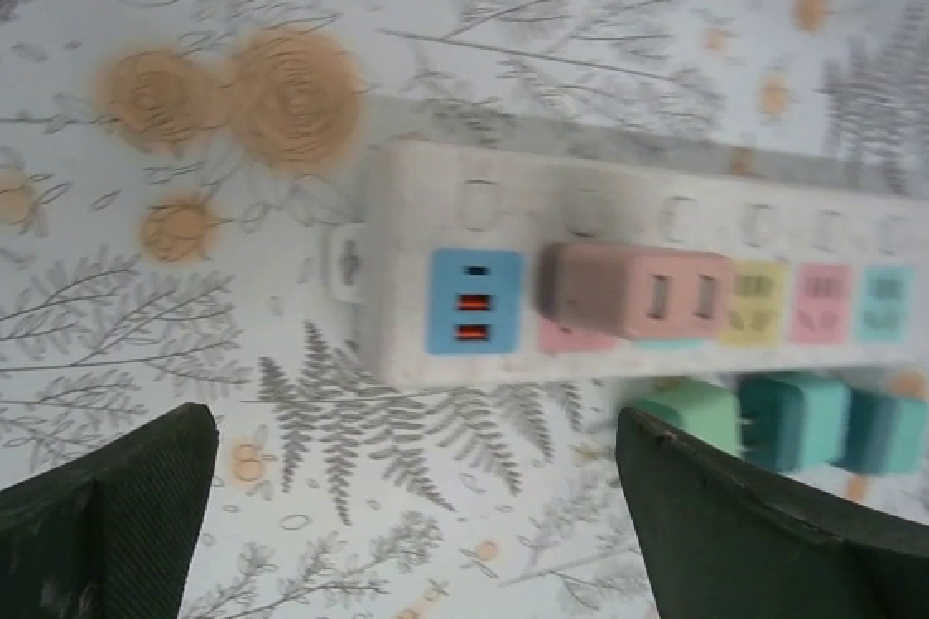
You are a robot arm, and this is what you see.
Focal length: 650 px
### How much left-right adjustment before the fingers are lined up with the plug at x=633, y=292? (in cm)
right: 6.1

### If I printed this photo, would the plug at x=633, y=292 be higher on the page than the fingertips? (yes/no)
Yes

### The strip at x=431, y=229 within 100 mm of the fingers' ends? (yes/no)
Yes

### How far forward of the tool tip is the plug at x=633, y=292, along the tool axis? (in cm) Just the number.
4.5

